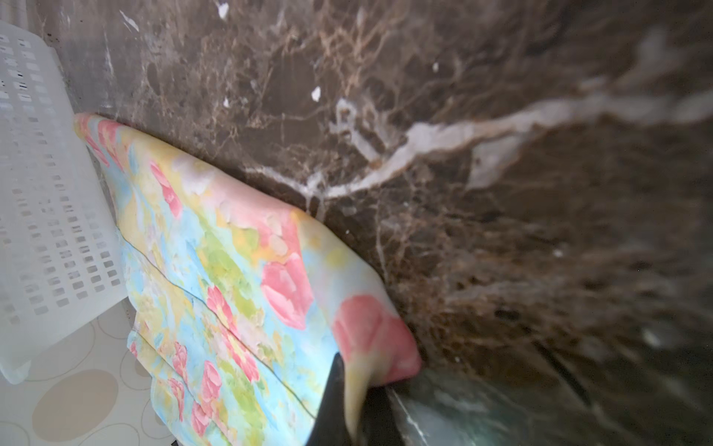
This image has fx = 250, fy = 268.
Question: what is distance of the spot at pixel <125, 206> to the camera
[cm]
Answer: 24.6 cm.

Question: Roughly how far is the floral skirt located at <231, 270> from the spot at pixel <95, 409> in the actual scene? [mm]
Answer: 625 mm.

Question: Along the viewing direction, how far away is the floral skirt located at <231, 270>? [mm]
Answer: 136 mm.

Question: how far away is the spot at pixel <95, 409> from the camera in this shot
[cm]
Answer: 47.5 cm.

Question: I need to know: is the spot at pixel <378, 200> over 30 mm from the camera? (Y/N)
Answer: Y.

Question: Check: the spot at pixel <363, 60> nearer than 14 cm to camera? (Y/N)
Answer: Y.

